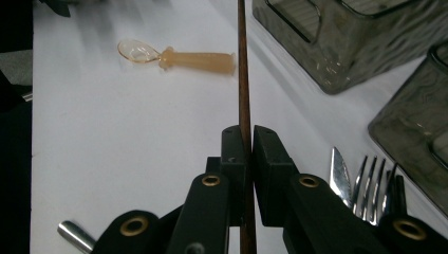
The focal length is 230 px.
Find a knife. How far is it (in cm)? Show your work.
Position in the image: (339, 181)
Opposite edges: (330, 178), (348, 176)
Size in pixels = √((348 − 330)² + (178 − 176)²) = 18 px
Actual size ≈ 1.3 cm
Distance = focal length × actual size / size in pixels = 230 × 1.3 / 18 = 16.6 cm
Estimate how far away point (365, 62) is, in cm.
17.8
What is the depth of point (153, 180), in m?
0.18
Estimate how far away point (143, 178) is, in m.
0.18
